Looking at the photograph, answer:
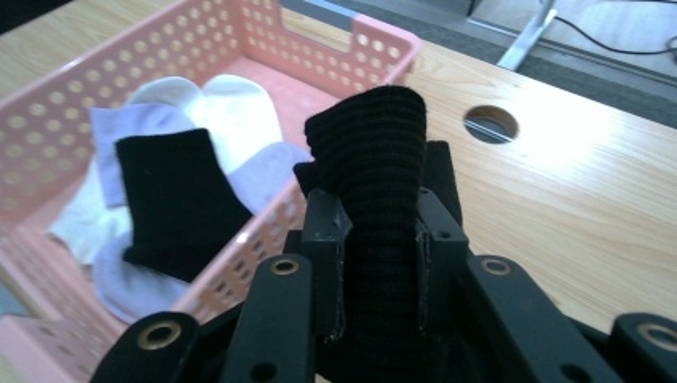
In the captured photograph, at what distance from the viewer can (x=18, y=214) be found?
0.876 ft

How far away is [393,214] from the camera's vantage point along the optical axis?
9.0 cm

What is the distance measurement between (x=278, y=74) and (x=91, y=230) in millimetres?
222

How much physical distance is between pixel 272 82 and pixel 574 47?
144.7 centimetres

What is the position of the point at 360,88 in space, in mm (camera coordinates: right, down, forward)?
(20, -94, 319)

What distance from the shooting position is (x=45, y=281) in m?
0.22

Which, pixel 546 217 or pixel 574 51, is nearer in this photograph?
pixel 546 217

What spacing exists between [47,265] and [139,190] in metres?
0.09

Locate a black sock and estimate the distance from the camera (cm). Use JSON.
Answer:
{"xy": [376, 160], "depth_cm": 9.5}

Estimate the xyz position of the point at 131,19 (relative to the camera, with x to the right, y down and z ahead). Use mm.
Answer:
(-259, -215, 433)

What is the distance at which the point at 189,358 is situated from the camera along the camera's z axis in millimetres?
54

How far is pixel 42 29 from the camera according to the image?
1.397 feet

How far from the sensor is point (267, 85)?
355mm

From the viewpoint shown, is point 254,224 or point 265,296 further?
point 254,224

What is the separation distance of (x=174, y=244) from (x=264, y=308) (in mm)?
182

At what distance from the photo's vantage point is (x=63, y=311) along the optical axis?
0.20 meters

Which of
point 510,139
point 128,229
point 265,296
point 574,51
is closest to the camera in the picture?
point 265,296

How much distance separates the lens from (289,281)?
67 mm
